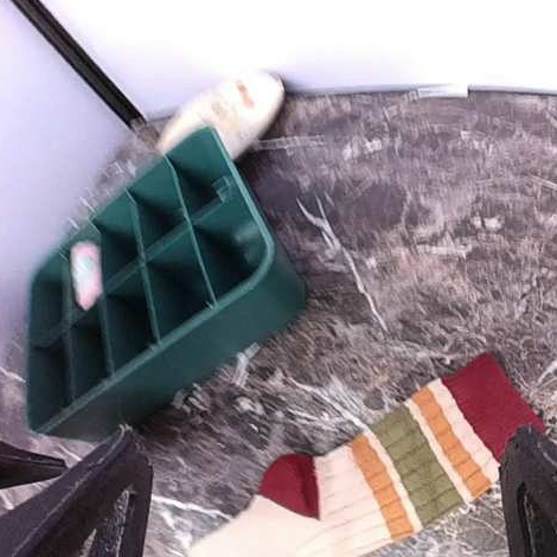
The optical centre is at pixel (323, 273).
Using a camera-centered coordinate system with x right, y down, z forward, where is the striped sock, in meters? [0.021, 0.157, 0.249]
